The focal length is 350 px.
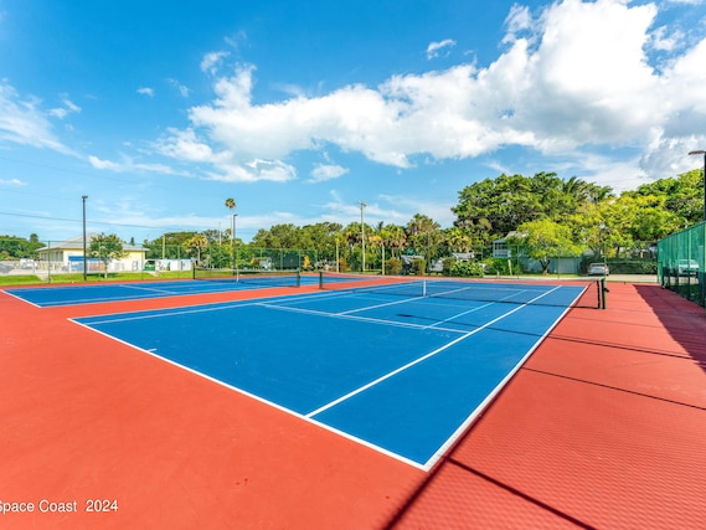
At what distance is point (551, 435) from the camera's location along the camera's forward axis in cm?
440

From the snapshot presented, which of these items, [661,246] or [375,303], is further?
[661,246]

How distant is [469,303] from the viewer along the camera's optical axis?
666 inches

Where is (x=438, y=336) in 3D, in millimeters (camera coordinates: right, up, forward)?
(2298, -1954, 9658)

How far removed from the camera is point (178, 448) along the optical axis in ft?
13.0

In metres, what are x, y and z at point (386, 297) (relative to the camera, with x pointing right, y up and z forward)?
(1.80, -1.78, 19.47)

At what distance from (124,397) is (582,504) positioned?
237 inches

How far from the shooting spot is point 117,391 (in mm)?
5630

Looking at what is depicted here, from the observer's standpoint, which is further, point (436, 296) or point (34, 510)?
point (436, 296)

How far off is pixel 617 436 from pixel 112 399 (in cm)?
699

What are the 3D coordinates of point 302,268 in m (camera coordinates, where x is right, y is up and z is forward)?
(-7.78, -0.59, 52.99)

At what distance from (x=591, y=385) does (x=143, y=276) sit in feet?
135

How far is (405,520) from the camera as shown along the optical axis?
2.92m

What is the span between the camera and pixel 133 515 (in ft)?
9.59

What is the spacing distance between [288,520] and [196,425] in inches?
88.1

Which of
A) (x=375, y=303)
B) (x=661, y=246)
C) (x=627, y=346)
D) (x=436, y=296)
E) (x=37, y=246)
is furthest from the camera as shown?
(x=37, y=246)

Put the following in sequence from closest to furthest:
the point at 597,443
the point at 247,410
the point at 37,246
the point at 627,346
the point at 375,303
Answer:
1. the point at 597,443
2. the point at 247,410
3. the point at 627,346
4. the point at 375,303
5. the point at 37,246

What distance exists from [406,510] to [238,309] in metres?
12.9

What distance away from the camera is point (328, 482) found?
3.42 metres

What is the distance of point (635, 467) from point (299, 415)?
3795mm

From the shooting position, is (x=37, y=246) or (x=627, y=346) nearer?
(x=627, y=346)

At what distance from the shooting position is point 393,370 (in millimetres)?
6745

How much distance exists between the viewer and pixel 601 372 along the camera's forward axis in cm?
680
